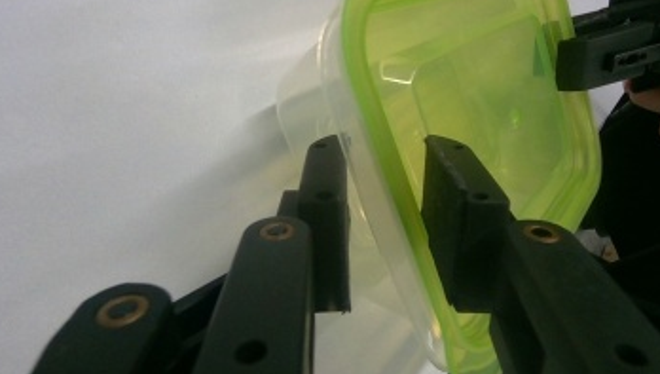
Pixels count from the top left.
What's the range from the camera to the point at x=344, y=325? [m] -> around 0.145 metres
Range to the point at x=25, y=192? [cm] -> around 10.4 centimetres
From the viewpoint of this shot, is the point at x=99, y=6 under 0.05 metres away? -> no
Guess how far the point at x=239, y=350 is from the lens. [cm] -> around 5.2 centimetres
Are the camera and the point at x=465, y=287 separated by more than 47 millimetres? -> yes
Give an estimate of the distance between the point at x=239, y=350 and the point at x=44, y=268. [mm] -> around 77 millimetres
